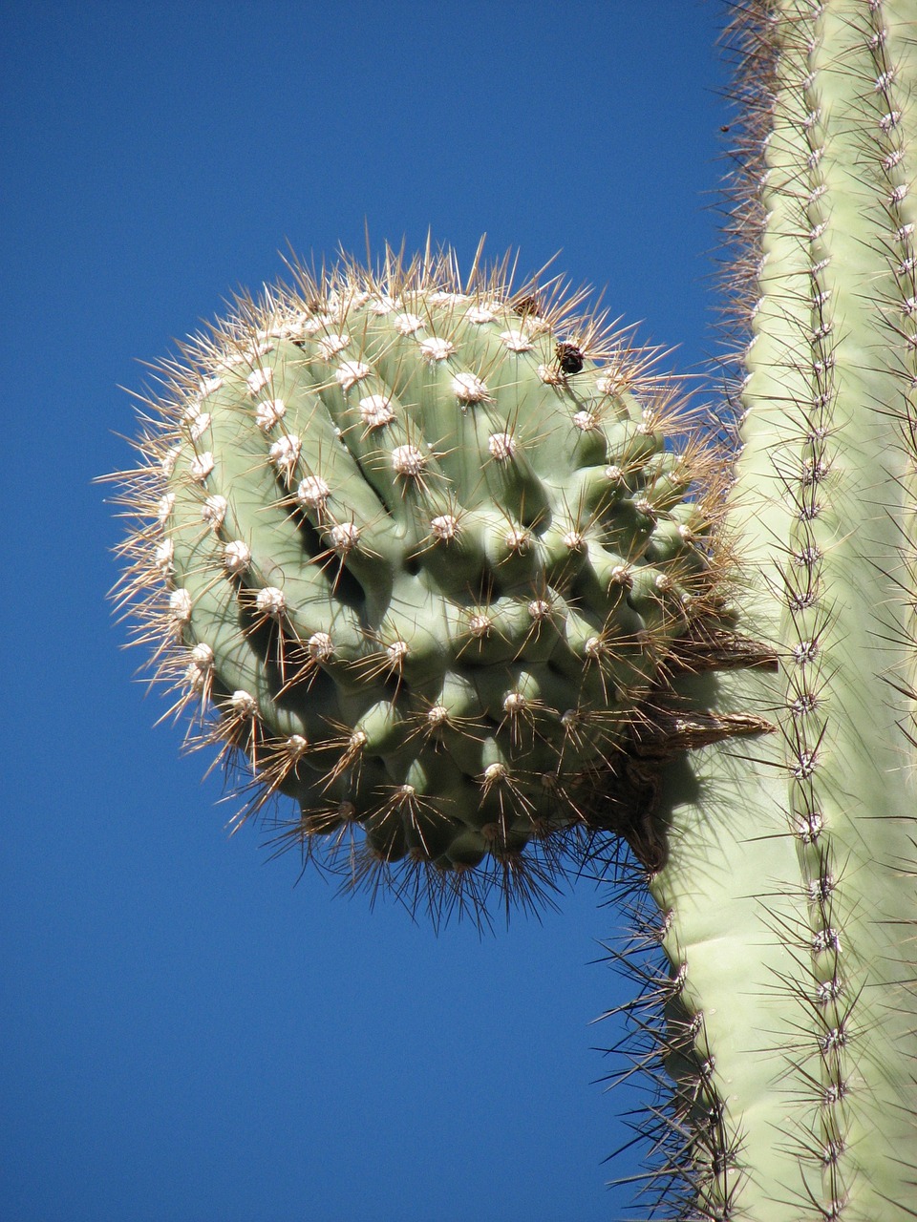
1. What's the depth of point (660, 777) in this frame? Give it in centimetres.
~88.8 centimetres
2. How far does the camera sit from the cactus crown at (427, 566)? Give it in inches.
~31.6 inches
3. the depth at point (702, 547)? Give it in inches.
~35.0 inches
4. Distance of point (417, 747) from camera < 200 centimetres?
Yes
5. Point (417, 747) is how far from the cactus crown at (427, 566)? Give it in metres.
~0.075 metres
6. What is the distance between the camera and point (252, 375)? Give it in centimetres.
~84.0 centimetres
